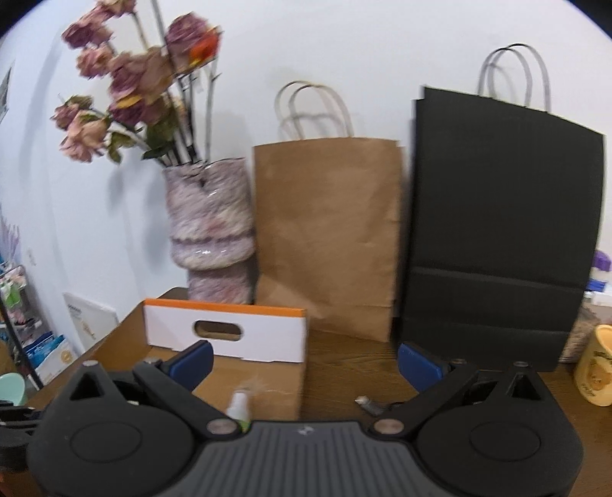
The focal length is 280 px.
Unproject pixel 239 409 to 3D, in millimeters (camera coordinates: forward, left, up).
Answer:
(247, 65, -128)

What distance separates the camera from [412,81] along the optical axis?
311mm

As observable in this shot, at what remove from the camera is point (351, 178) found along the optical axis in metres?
0.339

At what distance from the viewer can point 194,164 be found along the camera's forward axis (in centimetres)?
33.0

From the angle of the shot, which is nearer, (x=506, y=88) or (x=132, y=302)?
(x=506, y=88)

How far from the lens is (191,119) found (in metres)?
0.288

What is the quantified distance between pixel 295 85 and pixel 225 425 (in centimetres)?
44.1

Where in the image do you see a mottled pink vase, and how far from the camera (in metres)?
[210, 229], 0.362 metres

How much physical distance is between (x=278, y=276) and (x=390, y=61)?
14.39 inches

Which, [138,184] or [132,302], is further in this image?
[132,302]

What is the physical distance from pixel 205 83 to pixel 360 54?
0.265 metres

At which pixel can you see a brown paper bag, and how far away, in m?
[329,237], 0.368 m

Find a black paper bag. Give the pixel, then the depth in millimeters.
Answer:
(497, 229), 260 millimeters

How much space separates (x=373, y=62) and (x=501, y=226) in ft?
0.924

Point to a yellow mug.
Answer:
(597, 367)

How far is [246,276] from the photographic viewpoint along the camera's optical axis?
44.7 centimetres

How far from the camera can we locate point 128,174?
52.2 cm

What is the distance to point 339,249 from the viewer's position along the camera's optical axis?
1.204ft

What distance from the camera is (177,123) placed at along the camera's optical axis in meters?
0.309

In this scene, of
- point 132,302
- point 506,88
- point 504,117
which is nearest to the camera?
point 504,117

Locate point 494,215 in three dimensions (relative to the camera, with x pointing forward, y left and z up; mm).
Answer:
(256, -202, 66)
